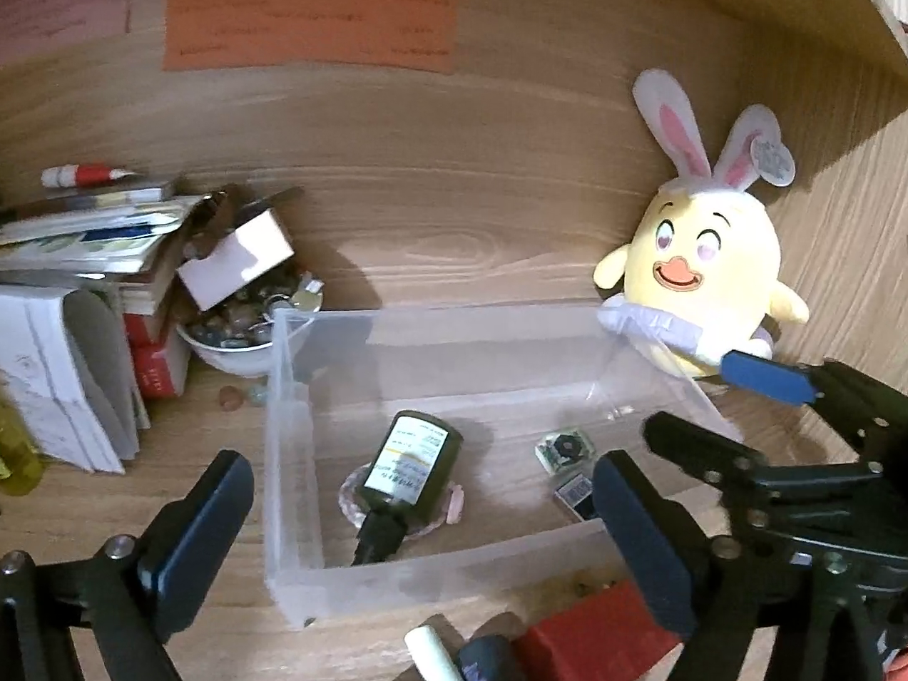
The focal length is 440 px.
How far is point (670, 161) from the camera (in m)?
0.365
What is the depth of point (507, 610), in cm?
19.5
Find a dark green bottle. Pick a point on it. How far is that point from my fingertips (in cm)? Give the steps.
Where the fingertips would meet: pixel (422, 448), depth ~ 13.1 cm
Dark green bottle: pixel (401, 489), depth ~ 20.1 cm
Ahead = object depth - fingertip depth = 20.1 - 13.1 = 7.0 cm
Right of the fingertips ~ -1.0 cm
Down from the fingertips ~ 4.0 cm
Total distance = sqrt(ahead**2 + right**2 + down**2) = sqrt(7.0**2 + (-1.0)**2 + 4.0**2) = 8.1 cm
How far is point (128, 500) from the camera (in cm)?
20.9
